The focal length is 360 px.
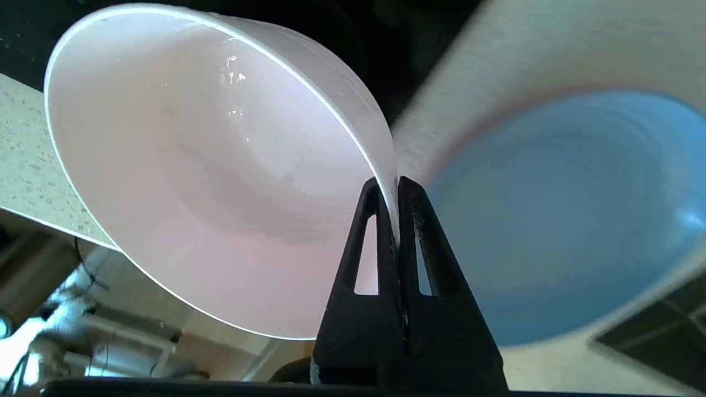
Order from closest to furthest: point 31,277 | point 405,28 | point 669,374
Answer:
1. point 405,28
2. point 669,374
3. point 31,277

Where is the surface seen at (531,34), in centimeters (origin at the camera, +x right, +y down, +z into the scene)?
(9.0, -8.6, 18.0)

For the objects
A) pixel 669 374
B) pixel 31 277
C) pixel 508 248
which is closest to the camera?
pixel 508 248

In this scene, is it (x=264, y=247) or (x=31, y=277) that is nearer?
(x=264, y=247)

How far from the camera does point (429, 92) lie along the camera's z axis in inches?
7.58

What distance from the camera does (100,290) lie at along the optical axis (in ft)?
4.95

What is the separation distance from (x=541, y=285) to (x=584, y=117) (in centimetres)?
13.0

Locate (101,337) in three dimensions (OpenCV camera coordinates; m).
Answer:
(-1.240, 0.656, 1.741)

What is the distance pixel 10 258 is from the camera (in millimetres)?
1194

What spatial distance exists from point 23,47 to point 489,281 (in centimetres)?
30.8

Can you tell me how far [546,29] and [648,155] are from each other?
115 millimetres

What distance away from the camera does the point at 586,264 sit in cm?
26.8

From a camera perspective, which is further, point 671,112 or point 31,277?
point 31,277

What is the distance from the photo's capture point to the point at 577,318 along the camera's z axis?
0.27 m

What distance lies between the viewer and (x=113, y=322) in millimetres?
1635

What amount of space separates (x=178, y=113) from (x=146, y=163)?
0.03m

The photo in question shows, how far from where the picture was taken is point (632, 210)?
245 mm

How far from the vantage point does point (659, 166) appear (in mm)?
227

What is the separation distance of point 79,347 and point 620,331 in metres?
2.25

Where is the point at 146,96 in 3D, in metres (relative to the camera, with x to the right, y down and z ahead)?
(-0.098, -0.051, 0.169)

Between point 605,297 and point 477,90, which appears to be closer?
point 477,90

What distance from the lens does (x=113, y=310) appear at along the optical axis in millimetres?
1594

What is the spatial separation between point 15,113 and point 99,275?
5.165ft
